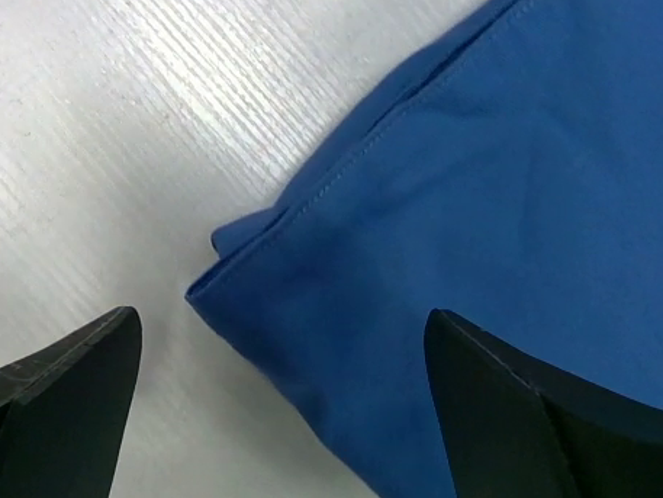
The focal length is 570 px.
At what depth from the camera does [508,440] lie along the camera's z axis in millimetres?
94

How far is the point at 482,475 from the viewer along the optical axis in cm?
10.7

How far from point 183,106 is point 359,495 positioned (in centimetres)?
14.5

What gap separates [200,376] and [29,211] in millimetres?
76

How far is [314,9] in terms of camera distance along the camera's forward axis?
0.180m

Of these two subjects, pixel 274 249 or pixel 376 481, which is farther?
pixel 376 481

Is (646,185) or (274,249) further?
(646,185)

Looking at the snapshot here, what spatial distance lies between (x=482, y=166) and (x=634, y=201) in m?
0.050

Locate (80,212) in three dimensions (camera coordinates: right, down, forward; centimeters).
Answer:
(-7.9, -1.1, 17.4)

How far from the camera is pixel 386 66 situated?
18.6cm

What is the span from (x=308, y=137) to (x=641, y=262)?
11.3 cm

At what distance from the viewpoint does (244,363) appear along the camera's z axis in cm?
18.9

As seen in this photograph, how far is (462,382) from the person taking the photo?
0.389 feet

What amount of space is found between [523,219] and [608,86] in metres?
0.047

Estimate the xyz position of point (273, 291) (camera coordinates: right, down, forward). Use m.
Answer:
(-0.017, 0.012, 0.168)

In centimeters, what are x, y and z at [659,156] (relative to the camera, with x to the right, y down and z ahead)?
(10.1, -2.9, 18.4)

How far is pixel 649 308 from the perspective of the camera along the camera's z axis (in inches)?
7.52

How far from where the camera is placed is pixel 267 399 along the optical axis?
0.192 meters

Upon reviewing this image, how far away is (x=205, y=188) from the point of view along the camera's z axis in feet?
0.590

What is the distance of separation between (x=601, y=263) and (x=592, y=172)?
0.029 meters
